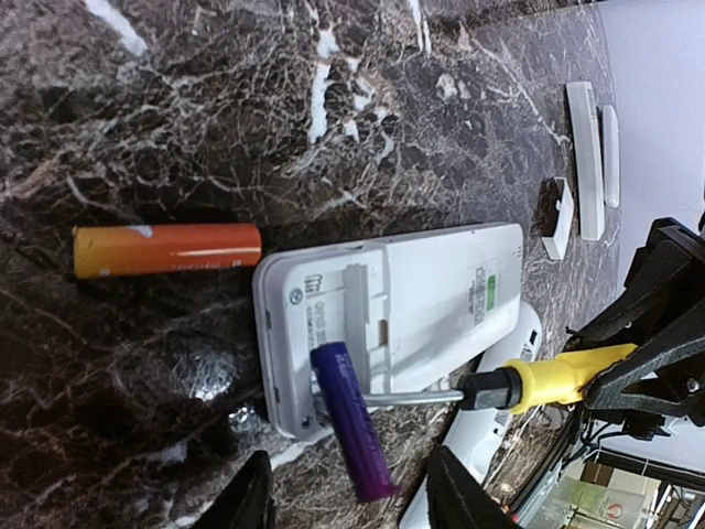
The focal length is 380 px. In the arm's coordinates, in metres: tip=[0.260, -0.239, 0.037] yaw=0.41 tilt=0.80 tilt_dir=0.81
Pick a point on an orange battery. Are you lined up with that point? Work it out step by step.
Orange battery: at (121, 250)
Spot straight below the gripper: (352, 466)
Gap right in the picture ≈ -0.045 m
Gap up in the picture ≈ 0.061 m
Picture right, in the arm's axes = (cos(yaw), sin(yaw)) = (cos(0.41), sin(0.41)) = (0.917, 0.399)
Picture up, in the arm's axes = (-sin(yaw), cos(yaw)) = (-0.399, 0.917)
Move = gap right × picture right + gap up × picture up = -0.045 × (0.917, 0.399) + 0.061 × (-0.399, 0.917) = (-0.066, 0.038) m
New position = tip + move = (0.260, -0.239) + (-0.066, 0.038) = (0.194, -0.201) m
Distance to move = √((-0.066)² + 0.038²) = 0.076 m
Lined up (within 0.02 m)? 0.076 ≥ 0.02, so no
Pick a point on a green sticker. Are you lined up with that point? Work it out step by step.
Green sticker: at (492, 278)
Spot straight below the gripper: (352, 466)
Gap right in the picture ≈ 0.089 m
Gap up in the picture ≈ 0.039 m
Picture right, in the arm's axes = (cos(yaw), sin(yaw)) = (cos(0.41), sin(0.41)) = (0.917, 0.399)
Picture up, in the arm's axes = (-sin(yaw), cos(yaw)) = (-0.399, 0.917)
Move = gap right × picture right + gap up × picture up = 0.089 × (0.917, 0.399) + 0.039 × (-0.399, 0.917) = (0.066, 0.071) m
New position = tip + move = (0.260, -0.239) + (0.066, 0.071) = (0.326, -0.168) m
Distance to move = √(0.066² + 0.071²) = 0.097 m
Lined up (within 0.02 m)? 0.097 ≥ 0.02, so no
